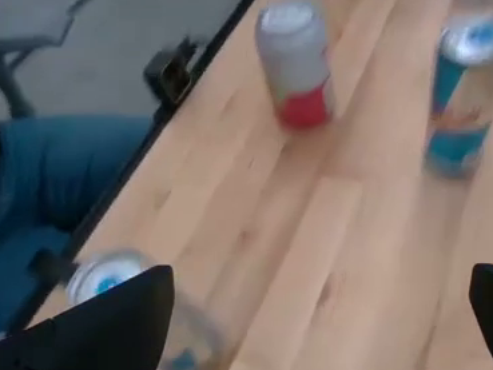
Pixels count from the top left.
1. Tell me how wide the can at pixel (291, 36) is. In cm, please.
6 cm
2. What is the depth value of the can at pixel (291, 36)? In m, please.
0.37 m
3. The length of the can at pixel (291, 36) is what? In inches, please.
5 in
